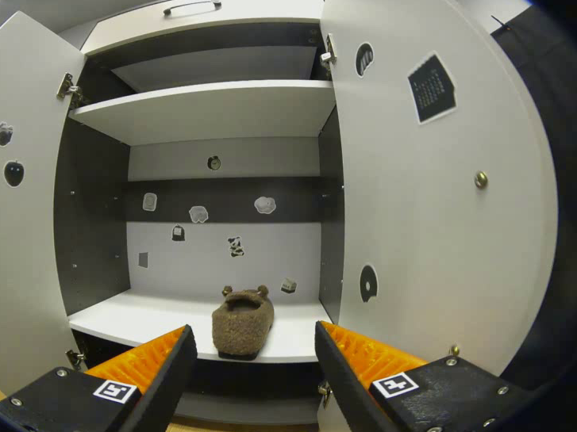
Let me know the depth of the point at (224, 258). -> 55.7 centimetres.
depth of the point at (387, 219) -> 19.5 centimetres.
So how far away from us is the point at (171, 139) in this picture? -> 51.1 centimetres.
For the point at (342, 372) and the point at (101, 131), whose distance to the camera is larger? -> The point at (101, 131).
